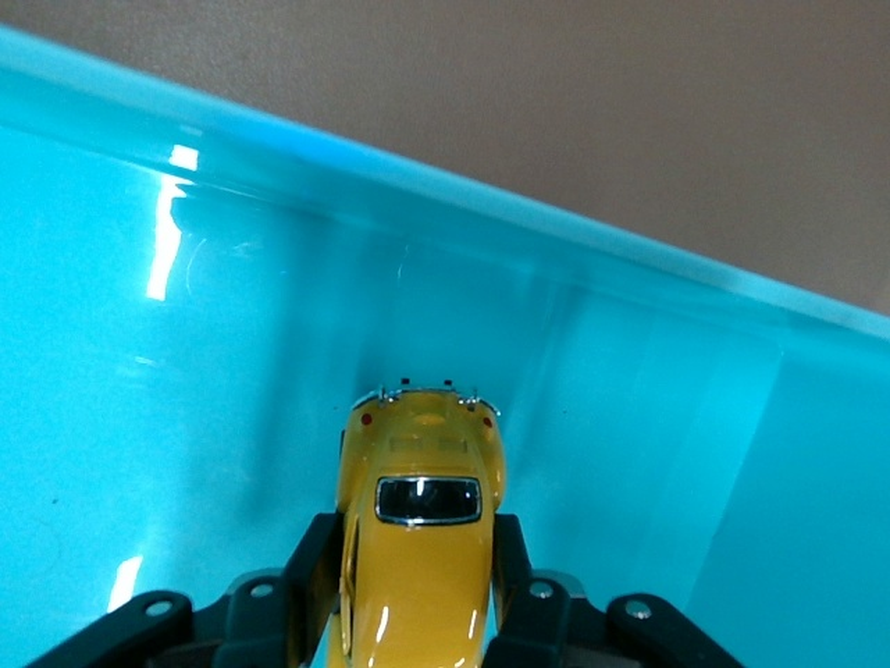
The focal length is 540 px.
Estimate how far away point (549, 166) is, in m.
0.17
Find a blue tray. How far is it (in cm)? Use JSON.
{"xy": [220, 267], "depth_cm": 15.4}
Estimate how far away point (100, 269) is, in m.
0.15
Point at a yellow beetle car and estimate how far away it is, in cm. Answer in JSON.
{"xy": [422, 483], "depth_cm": 13.7}
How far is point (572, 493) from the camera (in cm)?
20.7
